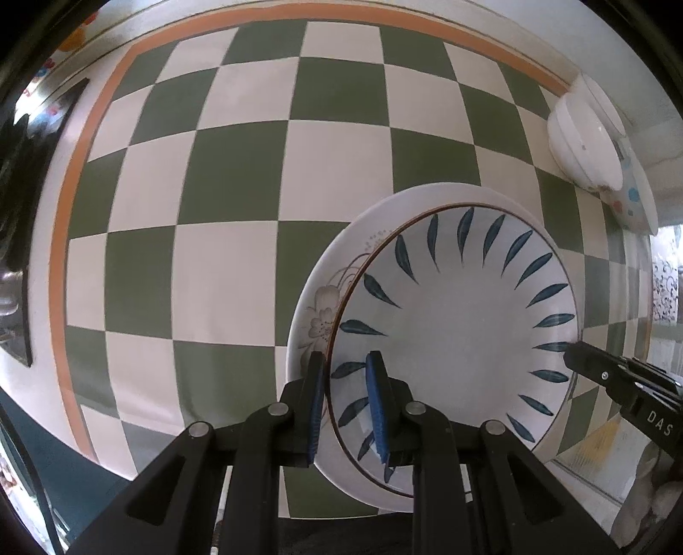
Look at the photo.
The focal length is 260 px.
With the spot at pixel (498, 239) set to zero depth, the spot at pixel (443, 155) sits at 3 cm.
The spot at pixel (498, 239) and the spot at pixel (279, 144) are 15 cm apart.
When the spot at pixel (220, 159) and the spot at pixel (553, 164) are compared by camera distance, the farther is the spot at pixel (553, 164).
